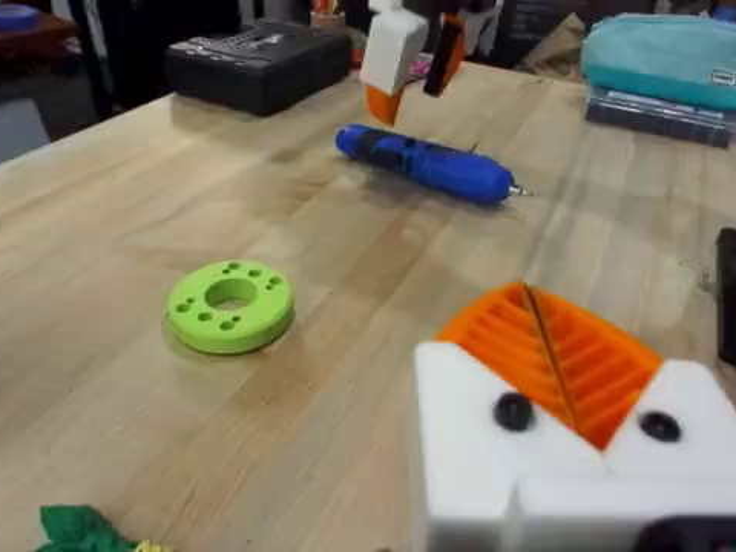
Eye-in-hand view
**Is the teal pouch located at (678, 62) or the spot at (683, 249) the nearer one?
(A) the teal pouch located at (678, 62) (B) the spot at (683, 249)**
(B) the spot at (683, 249)

**I want to know how far the spot at (34, 160) is from the camera.
(A) 24.1 inches (B) 36.6 inches (C) 10.4 inches (D) 15.8 inches**
(A) 24.1 inches

**Less than 40 inches between the lens and the spot at (496, 51)?
(A) Yes (B) No**
(B) No

**Give me the difference in range between the spot at (74, 77) and the spot at (34, 36), the first being farther.
(A) 109.2 inches (B) 52.4 inches (C) 157.7 inches (D) 75.7 inches**
(D) 75.7 inches

**Pick the nearer of the spot at (359, 42) and the spot at (192, 118).
(A) the spot at (192, 118) (B) the spot at (359, 42)**
(A) the spot at (192, 118)

